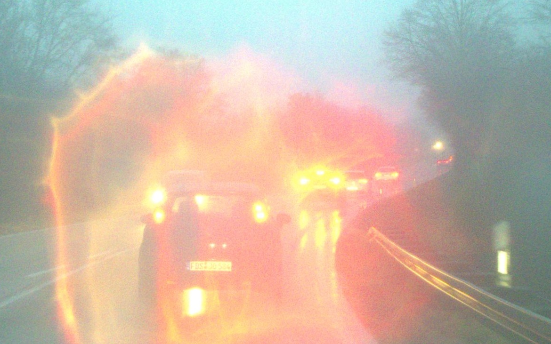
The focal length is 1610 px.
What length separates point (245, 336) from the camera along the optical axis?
675 inches

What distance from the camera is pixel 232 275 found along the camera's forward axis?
56.8 ft

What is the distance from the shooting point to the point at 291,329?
1730cm

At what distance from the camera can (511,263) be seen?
13263mm

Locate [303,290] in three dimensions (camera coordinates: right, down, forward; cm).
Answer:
(30, 126, 1726)

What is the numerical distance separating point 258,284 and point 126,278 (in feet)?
4.64

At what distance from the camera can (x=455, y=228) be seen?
531 inches

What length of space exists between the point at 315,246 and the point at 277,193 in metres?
0.70

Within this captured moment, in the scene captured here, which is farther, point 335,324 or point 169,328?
point 169,328

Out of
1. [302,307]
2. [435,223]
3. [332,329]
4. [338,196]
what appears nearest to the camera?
[435,223]

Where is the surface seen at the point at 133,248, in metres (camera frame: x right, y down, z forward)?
(-1.50, 0.81, 17.11)

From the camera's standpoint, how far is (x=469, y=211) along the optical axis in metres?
13.3

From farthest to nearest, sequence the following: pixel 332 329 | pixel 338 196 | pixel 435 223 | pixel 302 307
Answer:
pixel 338 196, pixel 302 307, pixel 332 329, pixel 435 223

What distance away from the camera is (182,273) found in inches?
683

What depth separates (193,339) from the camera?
1733 cm

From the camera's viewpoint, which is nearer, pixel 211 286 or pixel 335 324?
pixel 335 324

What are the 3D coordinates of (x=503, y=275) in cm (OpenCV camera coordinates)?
(187, 84, 1330)

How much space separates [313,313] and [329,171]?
4806cm

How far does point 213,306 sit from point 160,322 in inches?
23.6

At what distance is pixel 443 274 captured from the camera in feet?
43.7

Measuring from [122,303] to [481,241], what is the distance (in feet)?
16.8

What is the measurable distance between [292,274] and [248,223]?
72cm

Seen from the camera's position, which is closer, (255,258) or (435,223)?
(435,223)
